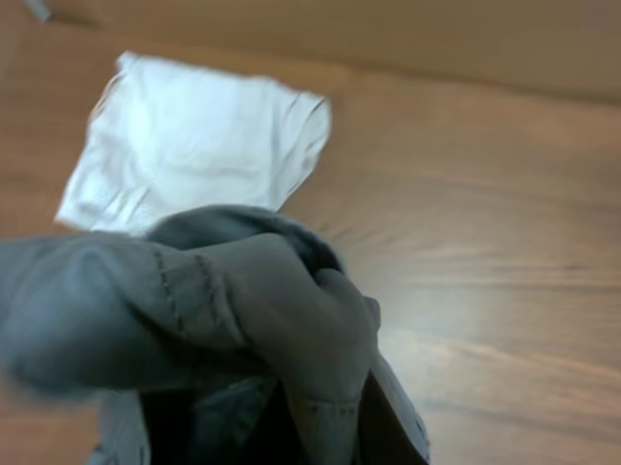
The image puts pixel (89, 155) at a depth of 506 millimetres.
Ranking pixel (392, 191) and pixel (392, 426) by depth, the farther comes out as pixel (392, 191).
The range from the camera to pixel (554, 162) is 566 millimetres.
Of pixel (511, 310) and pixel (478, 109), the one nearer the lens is pixel (511, 310).
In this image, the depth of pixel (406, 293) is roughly 518 millimetres.
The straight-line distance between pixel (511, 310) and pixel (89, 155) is 541 millimetres.
